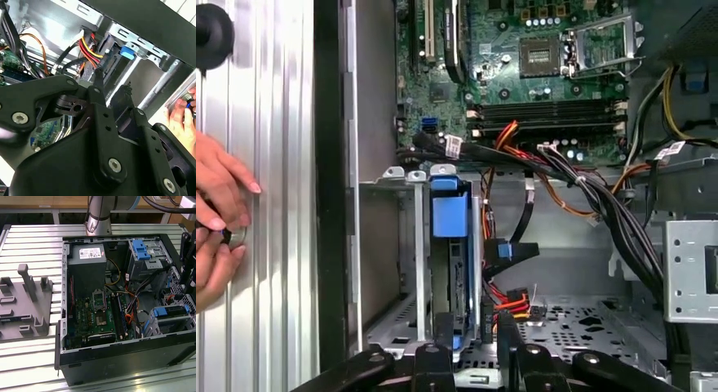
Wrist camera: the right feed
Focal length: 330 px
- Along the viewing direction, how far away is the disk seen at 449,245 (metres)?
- Around 0.219 metres
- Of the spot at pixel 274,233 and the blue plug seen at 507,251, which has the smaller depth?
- The blue plug seen at 507,251
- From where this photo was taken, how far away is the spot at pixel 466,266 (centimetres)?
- Around 22.1 centimetres
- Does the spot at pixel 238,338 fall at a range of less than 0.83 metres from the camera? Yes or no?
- Yes
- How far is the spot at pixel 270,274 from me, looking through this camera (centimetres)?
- Around 40.6 centimetres
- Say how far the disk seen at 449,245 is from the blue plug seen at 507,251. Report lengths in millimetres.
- Around 63 millimetres
